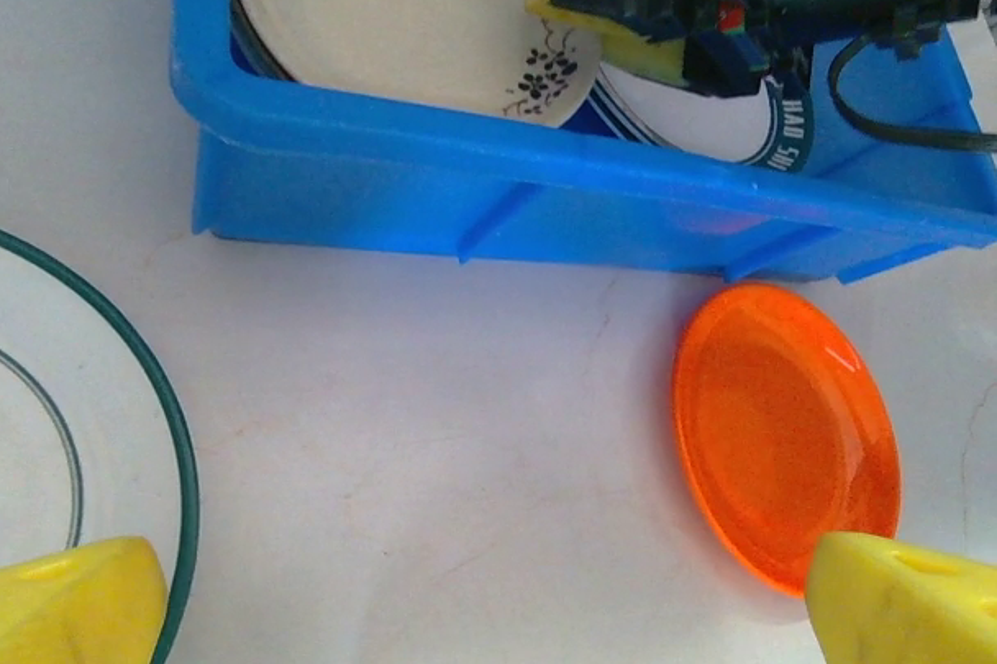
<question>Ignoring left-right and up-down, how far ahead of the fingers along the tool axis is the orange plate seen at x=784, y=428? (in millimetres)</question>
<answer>201</answer>
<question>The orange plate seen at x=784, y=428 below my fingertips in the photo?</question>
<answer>no</answer>
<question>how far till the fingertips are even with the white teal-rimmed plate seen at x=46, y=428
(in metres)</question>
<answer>0.082</answer>
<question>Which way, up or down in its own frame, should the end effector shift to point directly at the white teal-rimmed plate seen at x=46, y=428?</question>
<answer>down</answer>
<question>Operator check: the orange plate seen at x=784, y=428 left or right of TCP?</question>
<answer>right</answer>
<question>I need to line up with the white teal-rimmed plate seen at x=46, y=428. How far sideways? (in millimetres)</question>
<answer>124 left</answer>
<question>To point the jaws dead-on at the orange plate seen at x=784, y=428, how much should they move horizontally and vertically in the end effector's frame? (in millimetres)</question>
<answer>154 right, 113 down</answer>
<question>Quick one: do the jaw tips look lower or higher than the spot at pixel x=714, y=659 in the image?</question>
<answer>higher</answer>
